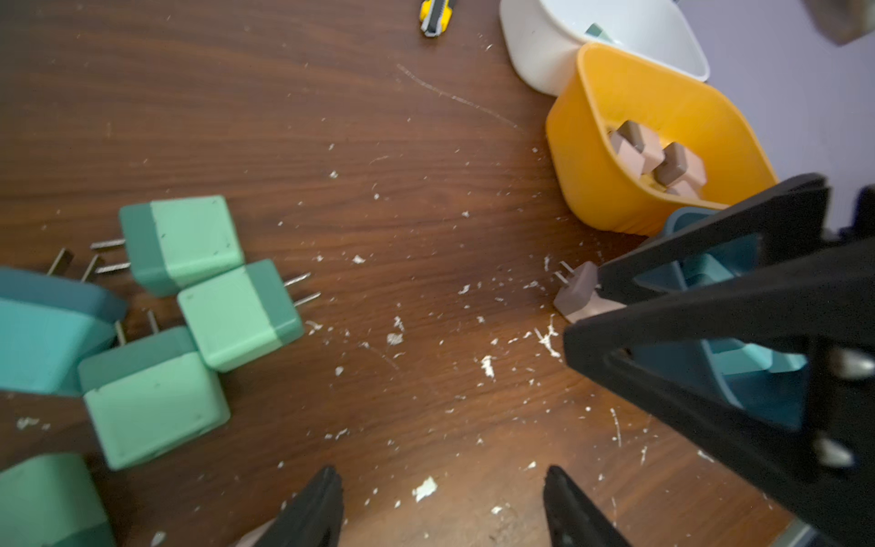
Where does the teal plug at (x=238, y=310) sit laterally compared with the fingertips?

The sideways correction needed to align the end effector with the teal plug at (x=238, y=310) is 9.9cm left.

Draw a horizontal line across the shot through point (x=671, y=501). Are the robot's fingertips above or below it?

In the shot, the robot's fingertips are above point (x=671, y=501).

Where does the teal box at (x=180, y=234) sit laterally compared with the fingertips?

The sideways correction needed to align the end effector with the teal box at (x=180, y=234) is 13.1cm left.

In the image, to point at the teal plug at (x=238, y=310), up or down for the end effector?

The gripper, to aim squarely at the teal plug at (x=238, y=310), must move in the image up.

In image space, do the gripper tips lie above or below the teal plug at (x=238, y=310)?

The gripper tips appear below the teal plug at (x=238, y=310) in the frame.

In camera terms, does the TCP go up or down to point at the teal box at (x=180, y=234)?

Going by the hand-eye camera, the hand must shift toward the teal box at (x=180, y=234) up.

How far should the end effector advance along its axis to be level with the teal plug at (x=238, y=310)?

Measured along the approach axis, the fingertips are short of the teal plug at (x=238, y=310) by 7.2cm.

